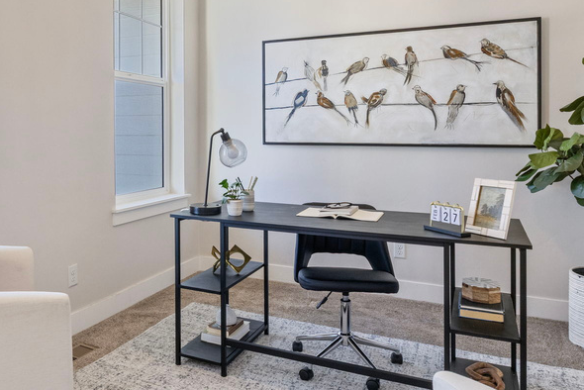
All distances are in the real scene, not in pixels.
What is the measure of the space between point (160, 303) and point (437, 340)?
174 cm

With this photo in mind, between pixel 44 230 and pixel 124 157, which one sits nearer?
pixel 44 230

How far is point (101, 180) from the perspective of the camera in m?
3.01

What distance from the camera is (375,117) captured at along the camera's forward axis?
368cm

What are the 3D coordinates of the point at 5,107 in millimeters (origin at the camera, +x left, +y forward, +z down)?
(1448, 2267, -437)

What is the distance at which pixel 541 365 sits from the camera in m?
2.83

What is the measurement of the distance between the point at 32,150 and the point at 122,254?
41.2 inches

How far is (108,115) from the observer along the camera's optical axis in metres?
3.03

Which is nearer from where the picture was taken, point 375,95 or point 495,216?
point 495,216

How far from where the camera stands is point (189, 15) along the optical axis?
3910mm

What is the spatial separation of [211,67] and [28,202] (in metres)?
2.09

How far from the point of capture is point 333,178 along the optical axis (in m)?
3.84

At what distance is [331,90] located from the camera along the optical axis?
148 inches

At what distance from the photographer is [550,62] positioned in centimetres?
336

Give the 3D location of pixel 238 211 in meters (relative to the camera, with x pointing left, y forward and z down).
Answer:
(0.28, 2.47, 0.08)

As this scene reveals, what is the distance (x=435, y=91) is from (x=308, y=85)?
896 millimetres

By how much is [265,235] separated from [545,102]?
2.03 metres

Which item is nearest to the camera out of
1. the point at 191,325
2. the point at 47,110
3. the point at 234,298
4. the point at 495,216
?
the point at 495,216

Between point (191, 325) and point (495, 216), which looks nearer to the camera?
point (495, 216)

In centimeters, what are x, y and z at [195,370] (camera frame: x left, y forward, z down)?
(49, 249, 86)

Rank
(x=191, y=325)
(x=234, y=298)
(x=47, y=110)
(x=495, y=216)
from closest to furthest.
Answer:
(x=495, y=216), (x=47, y=110), (x=191, y=325), (x=234, y=298)

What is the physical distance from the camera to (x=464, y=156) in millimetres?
3576

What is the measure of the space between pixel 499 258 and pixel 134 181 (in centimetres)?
256
